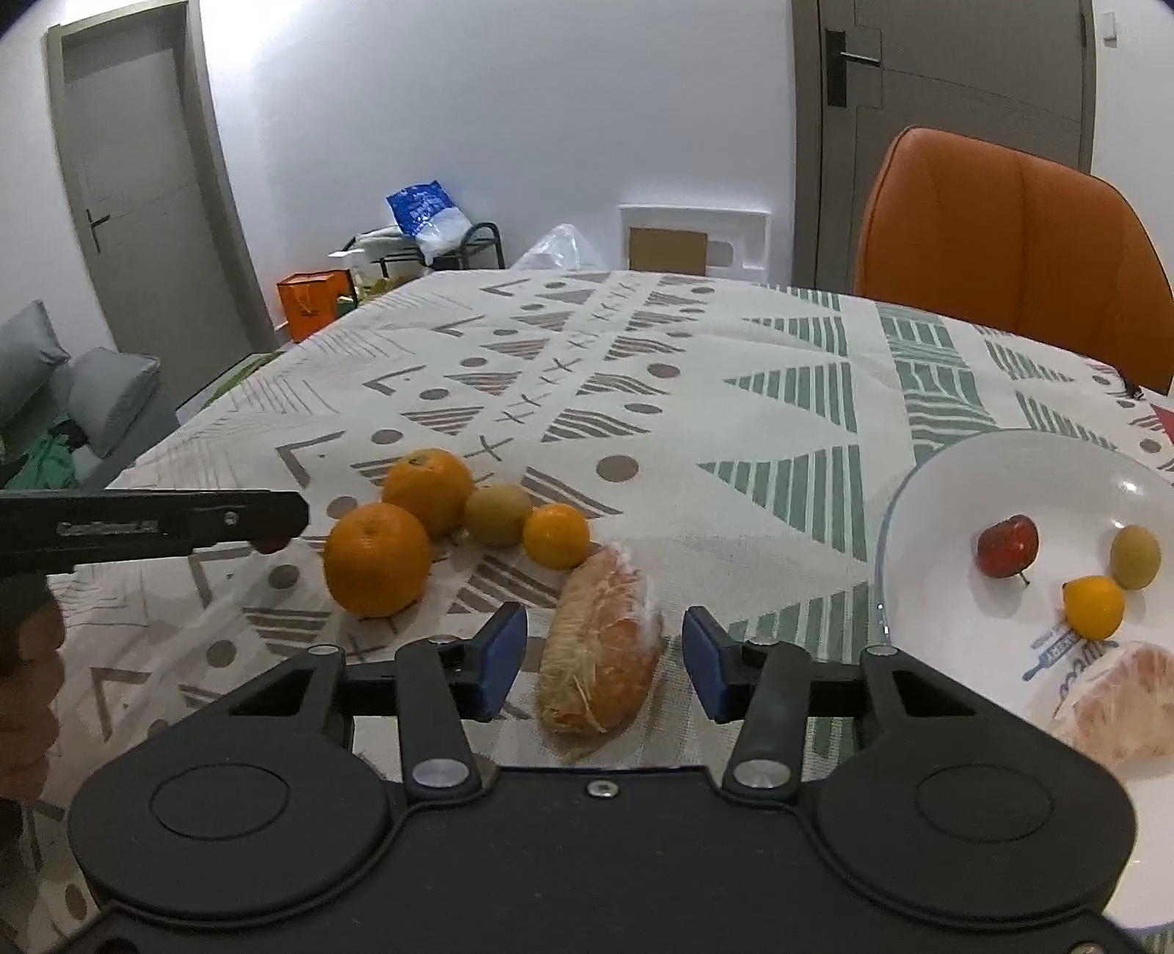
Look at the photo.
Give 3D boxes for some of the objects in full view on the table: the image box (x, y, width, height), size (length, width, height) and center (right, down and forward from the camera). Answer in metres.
1. orange fruit: [323, 503, 109, 115], [0.041, 0.029, 0.032], [-0.078, 0.034, 0.195] m
2. orange fruit: [522, 503, 68, 67], [0.024, 0.017, 0.019], [-0.011, 0.025, 0.206] m

